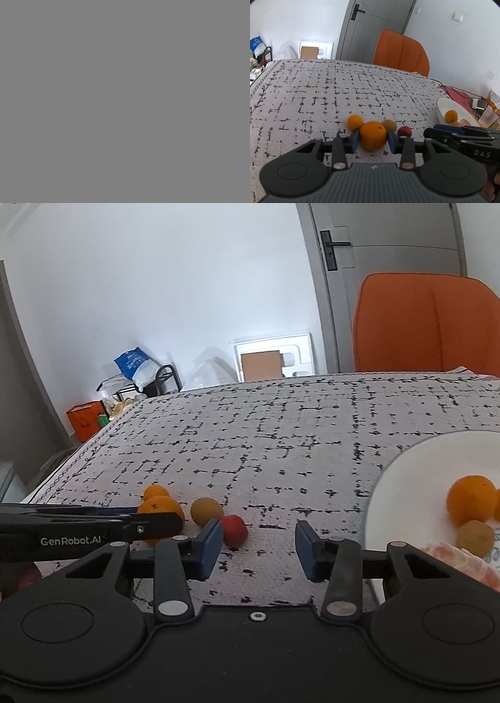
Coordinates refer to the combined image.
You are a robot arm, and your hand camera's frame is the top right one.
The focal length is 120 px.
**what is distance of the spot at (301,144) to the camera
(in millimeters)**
130

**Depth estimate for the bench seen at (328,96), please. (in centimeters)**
22.1

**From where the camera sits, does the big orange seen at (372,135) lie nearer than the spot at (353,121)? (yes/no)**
yes

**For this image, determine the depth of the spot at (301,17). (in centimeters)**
92.7

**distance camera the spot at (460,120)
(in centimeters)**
30.0

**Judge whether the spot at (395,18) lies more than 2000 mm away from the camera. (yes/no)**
no

